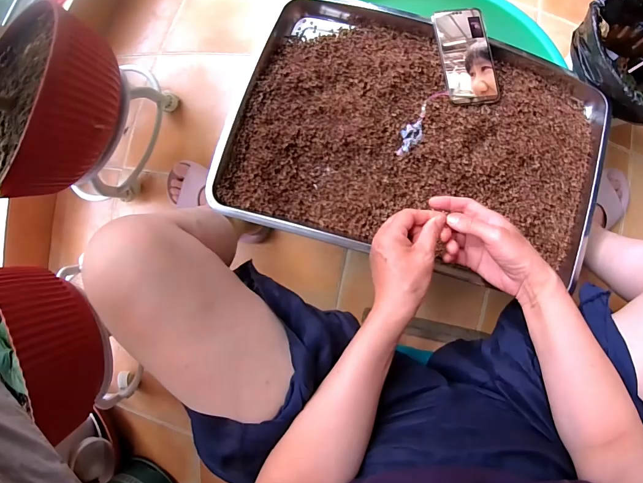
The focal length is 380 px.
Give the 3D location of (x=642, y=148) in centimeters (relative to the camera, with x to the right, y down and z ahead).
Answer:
(75.0, -25.6, 64.7)

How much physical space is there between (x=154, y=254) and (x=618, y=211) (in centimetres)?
83.5

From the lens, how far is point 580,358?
12.39 inches

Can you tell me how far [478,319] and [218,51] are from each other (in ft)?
2.84

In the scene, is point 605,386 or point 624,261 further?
point 624,261

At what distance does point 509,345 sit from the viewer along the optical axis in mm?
430

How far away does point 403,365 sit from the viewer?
434mm

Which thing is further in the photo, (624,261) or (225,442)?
(624,261)

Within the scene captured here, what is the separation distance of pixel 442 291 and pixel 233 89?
64.7 centimetres

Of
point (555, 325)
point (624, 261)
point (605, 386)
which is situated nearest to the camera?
point (605, 386)

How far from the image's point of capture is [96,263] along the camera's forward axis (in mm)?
310

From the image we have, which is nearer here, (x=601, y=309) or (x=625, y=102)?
(x=601, y=309)

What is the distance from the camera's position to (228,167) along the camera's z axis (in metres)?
0.57

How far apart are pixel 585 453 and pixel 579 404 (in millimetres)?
56

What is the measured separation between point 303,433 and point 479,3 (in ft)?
2.35

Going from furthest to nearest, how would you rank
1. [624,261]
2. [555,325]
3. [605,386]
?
[624,261], [555,325], [605,386]

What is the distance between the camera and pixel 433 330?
70.5 cm

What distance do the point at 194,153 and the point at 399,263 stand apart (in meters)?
0.61

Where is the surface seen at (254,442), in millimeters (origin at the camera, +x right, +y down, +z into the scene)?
(-76, 192, 332)

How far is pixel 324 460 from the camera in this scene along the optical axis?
1.035 ft

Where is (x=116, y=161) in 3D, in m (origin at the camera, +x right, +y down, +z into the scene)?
(-0.519, -0.202, 0.824)

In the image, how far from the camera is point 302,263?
751 mm

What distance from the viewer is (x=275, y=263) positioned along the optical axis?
75.7 centimetres
